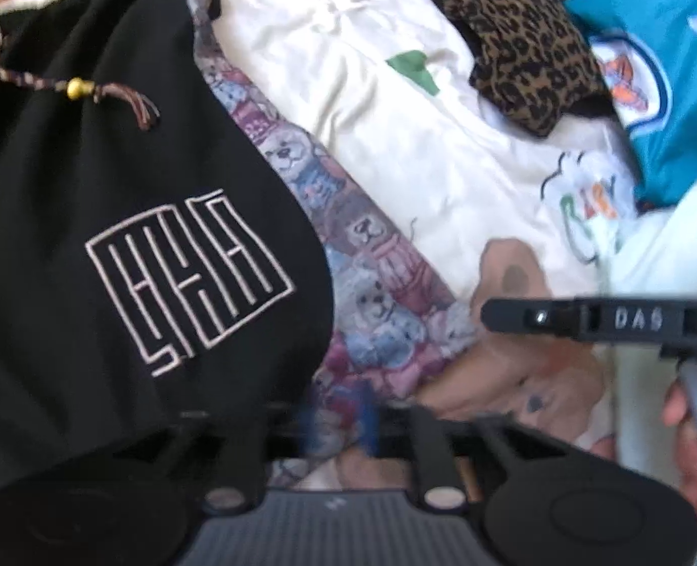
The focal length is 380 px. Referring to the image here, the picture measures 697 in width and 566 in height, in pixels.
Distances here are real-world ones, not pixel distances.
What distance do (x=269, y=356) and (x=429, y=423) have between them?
5.38 inches

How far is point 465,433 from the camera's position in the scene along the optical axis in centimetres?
8.7

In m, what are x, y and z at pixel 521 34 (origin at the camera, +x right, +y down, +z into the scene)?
(0.193, -0.278, 0.316)

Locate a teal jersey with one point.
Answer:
(668, 75)

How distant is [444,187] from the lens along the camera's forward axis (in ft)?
0.971

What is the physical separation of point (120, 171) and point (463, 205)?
0.849 feet

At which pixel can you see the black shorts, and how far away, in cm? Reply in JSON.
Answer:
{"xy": [101, 226], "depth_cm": 19.7}

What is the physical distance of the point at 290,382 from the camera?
8.41 inches

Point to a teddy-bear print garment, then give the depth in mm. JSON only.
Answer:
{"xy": [369, 292], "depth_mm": 241}

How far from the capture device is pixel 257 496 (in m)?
0.059

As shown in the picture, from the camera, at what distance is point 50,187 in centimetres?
18.5

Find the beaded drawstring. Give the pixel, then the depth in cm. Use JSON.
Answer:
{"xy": [71, 88], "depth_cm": 18.4}

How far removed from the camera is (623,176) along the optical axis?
1.209 feet

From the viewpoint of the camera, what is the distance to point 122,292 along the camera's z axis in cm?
19.3

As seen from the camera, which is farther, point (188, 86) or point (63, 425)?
point (188, 86)

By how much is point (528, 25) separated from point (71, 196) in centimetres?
47.7

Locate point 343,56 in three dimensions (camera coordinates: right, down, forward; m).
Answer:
(-0.002, -0.216, 0.311)

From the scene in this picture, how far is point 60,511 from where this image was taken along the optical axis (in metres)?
0.042

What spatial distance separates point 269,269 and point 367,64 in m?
0.231

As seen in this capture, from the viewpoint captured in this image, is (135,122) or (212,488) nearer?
(212,488)

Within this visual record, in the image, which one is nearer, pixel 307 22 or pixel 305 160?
pixel 305 160
